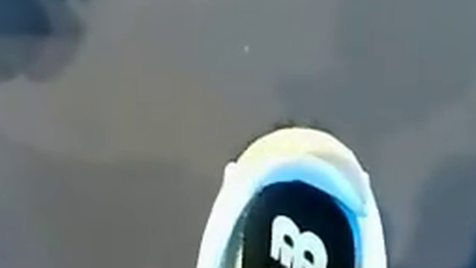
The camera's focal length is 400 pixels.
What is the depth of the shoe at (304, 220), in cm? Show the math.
Actual size ~ 7.3 cm
Edges: (208, 220), (379, 220)
Size in pixels = 379 - 208 = 171 px
Depth = focal length * actual size / size in pixels = 400 * 7.3 / 171 = 17.1 cm
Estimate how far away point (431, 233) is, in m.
0.252
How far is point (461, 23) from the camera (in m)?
0.287
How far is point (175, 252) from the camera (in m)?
0.250
